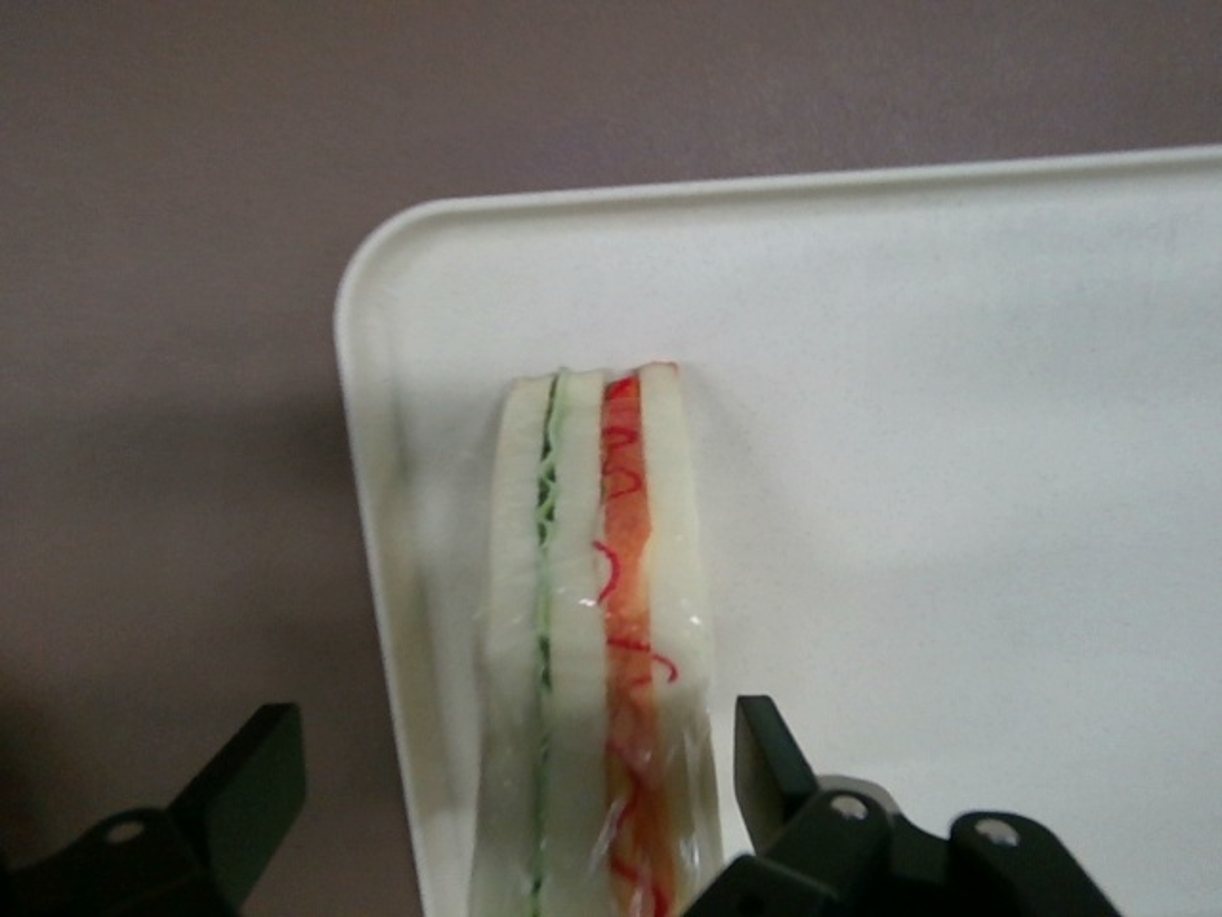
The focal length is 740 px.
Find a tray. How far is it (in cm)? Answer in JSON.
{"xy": [955, 421], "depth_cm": 21.6}
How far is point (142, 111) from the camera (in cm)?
19.9
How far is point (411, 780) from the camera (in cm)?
23.2
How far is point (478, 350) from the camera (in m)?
0.211
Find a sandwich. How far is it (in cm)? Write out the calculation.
Pixel: (596, 650)
Edges: (485, 639), (711, 639)
Span in pixels = 711 - 485 = 226 px
Physical span ≈ 4.8 cm
Distance from the camera = focal length * physical span / span in pixels = 740 * 4.8 / 226 = 15.7 cm
